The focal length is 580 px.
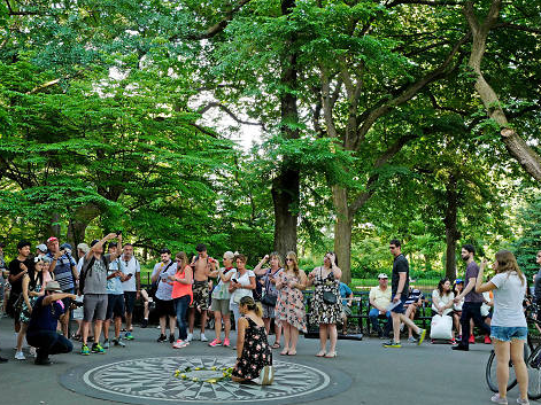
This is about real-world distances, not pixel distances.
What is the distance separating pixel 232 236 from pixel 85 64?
741 centimetres

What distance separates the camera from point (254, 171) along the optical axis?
57.7 ft

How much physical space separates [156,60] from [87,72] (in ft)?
7.02

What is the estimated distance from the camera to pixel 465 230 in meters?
32.7

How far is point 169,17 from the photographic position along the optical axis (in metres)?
18.7

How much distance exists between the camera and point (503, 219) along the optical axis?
30411 millimetres

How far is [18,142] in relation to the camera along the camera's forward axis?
14748 mm

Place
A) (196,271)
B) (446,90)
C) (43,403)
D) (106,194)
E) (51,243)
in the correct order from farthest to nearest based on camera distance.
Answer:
(446,90), (106,194), (196,271), (51,243), (43,403)

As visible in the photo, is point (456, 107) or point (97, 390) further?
point (456, 107)

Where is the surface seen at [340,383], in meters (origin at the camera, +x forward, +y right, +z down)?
(7.89, 0.93, 2.43)

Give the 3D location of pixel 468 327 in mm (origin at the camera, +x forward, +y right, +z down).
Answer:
(12149, 4001, 2546)

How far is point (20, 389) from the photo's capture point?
6.95 metres

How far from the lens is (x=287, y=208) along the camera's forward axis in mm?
18800

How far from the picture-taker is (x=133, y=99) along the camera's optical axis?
15.2 m

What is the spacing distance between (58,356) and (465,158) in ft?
67.8

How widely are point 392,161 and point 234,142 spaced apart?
9199 mm

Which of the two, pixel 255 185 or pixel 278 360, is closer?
pixel 278 360

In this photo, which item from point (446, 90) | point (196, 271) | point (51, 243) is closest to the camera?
point (51, 243)

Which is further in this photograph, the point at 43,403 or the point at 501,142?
the point at 501,142

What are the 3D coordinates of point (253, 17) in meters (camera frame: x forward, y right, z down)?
(18.14, -0.55, -5.76)

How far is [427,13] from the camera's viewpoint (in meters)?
22.9

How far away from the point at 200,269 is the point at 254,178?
626cm

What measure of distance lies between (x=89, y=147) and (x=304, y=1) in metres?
7.17
